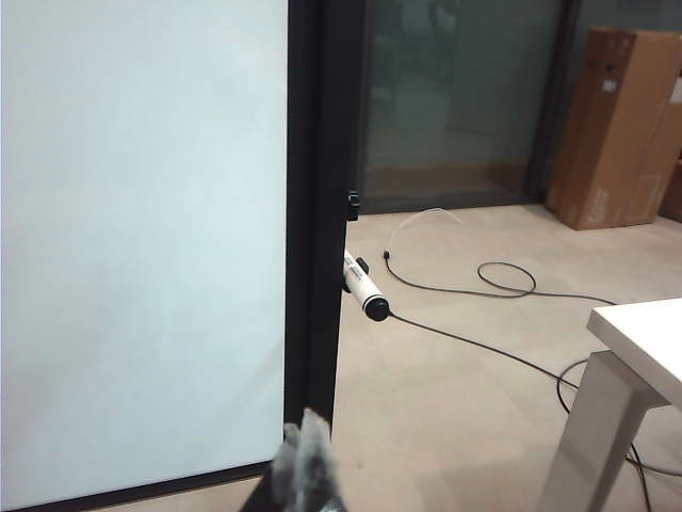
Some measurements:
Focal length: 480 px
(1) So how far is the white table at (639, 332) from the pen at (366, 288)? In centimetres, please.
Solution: roughly 32.0 centimetres
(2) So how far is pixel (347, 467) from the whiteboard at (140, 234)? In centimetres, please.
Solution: roughly 103.5 centimetres
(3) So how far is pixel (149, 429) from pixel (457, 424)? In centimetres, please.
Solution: roughly 113.1 centimetres
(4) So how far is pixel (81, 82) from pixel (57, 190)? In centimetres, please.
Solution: roughly 5.8 centimetres
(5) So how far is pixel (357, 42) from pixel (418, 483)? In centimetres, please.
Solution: roughly 110.8 centimetres
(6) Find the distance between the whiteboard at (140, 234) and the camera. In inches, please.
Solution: Close to 11.0 inches.
